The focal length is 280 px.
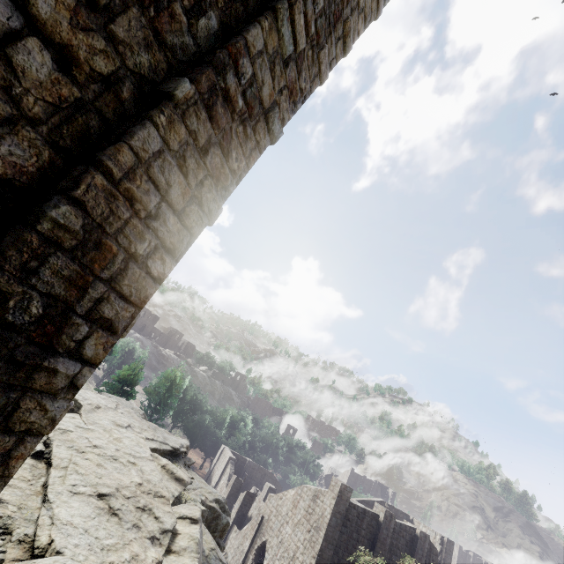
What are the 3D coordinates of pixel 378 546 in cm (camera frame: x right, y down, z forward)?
(782, 2147, 2286)

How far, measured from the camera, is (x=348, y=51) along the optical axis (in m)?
5.22

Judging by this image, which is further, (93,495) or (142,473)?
(142,473)

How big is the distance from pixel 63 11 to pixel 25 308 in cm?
216

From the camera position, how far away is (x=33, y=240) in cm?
202

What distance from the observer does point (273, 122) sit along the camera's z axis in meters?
4.03

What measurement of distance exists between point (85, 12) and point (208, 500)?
49.6 feet

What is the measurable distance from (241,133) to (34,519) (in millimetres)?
8086

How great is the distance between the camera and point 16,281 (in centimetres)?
200

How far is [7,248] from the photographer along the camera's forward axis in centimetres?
193

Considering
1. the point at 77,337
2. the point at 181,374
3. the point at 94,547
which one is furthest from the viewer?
the point at 181,374

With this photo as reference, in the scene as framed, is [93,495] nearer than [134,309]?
No

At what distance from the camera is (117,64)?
241 centimetres

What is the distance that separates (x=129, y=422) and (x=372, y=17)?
15.2 meters

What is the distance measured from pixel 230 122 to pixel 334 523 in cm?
2820

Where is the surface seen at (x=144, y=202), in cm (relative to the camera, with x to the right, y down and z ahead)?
(-131, -76, 269)

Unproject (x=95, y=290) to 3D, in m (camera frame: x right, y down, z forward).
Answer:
(-1.67, 0.07, 2.52)

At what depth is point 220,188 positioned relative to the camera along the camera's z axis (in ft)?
11.6

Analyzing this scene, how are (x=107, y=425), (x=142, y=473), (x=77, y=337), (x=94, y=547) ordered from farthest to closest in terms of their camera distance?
(x=107, y=425)
(x=142, y=473)
(x=94, y=547)
(x=77, y=337)

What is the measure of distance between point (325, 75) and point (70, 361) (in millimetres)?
5529

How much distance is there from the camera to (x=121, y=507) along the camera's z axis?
255 inches

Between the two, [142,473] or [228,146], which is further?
[142,473]

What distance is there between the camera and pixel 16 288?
6.60 feet
